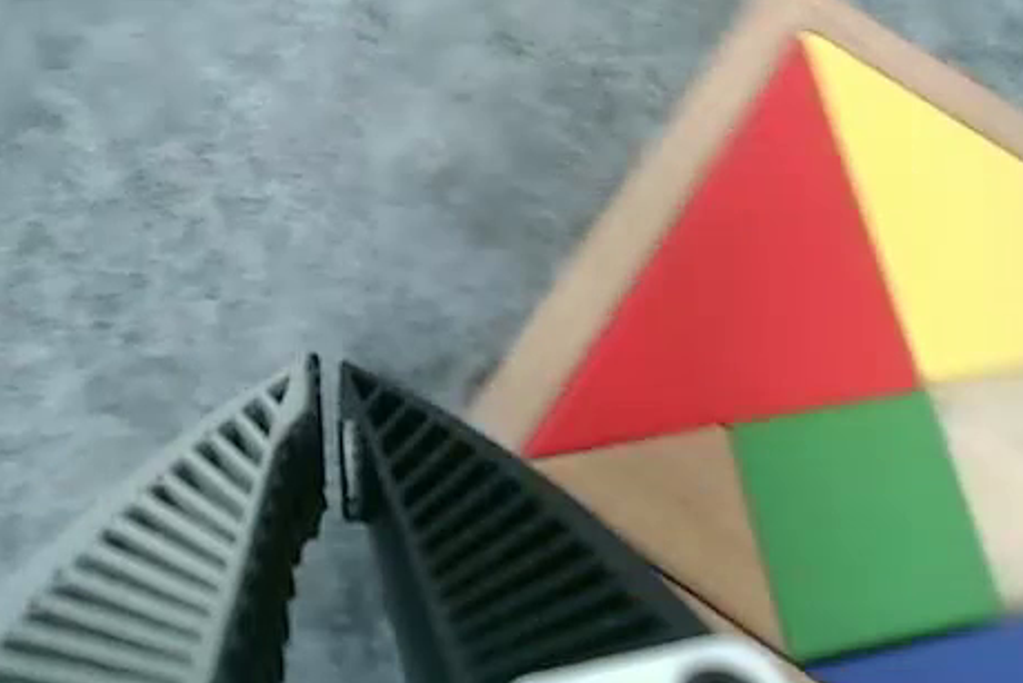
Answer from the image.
Would the green square located at column 872, row 555 turn out narrow enough for fingers spreading to 0.02 m? no
Which horizontal direction in the frame leads the yellow triangle located at column 1010, row 272 to the red triangle located at column 757, row 312? left
In the image, is the green square located at column 872, row 555 up or down from the yellow triangle located at column 1010, row 272? down
the move from the green square located at column 872, row 555 to the red triangle located at column 757, row 312 in camera left/right, up/down, forward/back? Round it. left by 0.01 m, up by 0.04 m, forward by 0.01 m
